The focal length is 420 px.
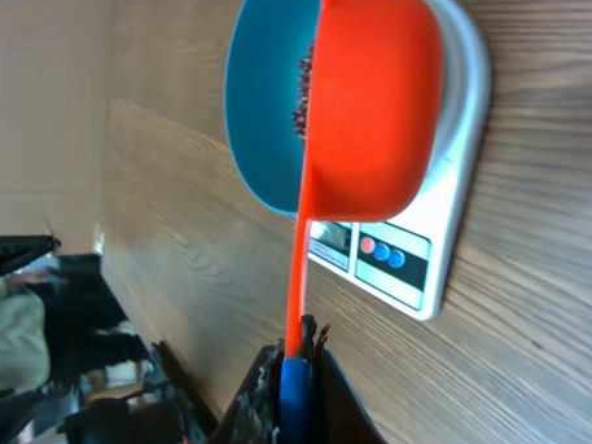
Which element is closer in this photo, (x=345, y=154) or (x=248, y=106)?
(x=345, y=154)

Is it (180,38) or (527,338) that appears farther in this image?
(180,38)

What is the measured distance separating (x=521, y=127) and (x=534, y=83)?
2.6 centimetres

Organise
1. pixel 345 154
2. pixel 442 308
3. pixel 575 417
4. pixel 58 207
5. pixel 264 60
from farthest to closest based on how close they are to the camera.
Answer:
pixel 58 207
pixel 264 60
pixel 442 308
pixel 575 417
pixel 345 154

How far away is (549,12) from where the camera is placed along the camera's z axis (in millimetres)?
231

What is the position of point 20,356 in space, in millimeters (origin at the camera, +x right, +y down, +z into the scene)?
(-1088, 531, 1685)

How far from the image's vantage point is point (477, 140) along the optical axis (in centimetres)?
25.7

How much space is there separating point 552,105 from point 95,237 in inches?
40.48

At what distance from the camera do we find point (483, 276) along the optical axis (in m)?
0.27

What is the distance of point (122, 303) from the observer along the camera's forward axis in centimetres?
91.2

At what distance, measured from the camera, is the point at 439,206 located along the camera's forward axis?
268 mm

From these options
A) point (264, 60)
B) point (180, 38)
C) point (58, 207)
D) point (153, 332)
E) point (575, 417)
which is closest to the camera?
point (575, 417)

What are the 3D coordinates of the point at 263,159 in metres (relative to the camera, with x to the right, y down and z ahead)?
(-0.024, -0.047, 0.317)

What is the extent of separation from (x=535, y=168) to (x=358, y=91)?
0.625 feet

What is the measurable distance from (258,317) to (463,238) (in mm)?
277

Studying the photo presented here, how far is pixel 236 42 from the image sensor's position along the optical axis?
1.000 ft

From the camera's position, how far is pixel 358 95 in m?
0.10

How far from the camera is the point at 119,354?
79.26 inches

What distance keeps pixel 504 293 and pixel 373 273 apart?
95 mm

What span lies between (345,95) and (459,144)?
0.591ft

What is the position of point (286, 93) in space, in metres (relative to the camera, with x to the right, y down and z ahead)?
(-0.007, -0.103, 0.336)

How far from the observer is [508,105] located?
25.2 cm

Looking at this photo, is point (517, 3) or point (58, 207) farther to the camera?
point (58, 207)
